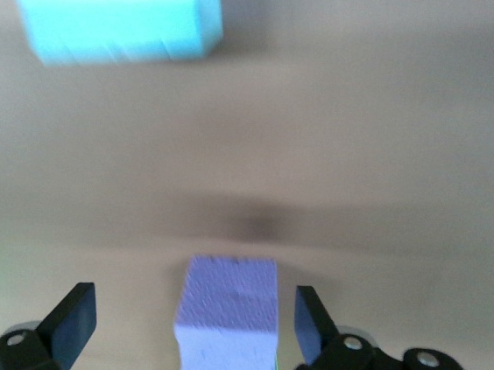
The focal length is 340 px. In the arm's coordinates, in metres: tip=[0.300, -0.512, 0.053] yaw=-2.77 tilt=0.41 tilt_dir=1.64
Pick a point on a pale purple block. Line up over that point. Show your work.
Pale purple block: pixel (227, 315)
Where the gripper would land: (212, 227)
Offset right in the picture ~ 0.014 m
Offset up in the picture ~ -0.019 m
Picture right, in the arm's axes = (cos(yaw), sin(yaw)) = (cos(-2.77), sin(-2.77)) = (-0.932, -0.363)
Picture up, in the arm's axes = (-sin(yaw), cos(yaw)) = (0.363, -0.932)
Move = offset right * picture right + offset up * picture up = 0.014 * (-0.932, -0.363) + (-0.019) * (0.363, -0.932) = (-0.020, 0.013) m
New position = tip + move = (0.300, -0.512) + (-0.020, 0.013) = (0.280, -0.499) m
Length of the move = sqrt((-0.020)**2 + 0.013**2) = 0.024 m
Already lined up (within 0.02 m)? 0.024 >= 0.02, so no
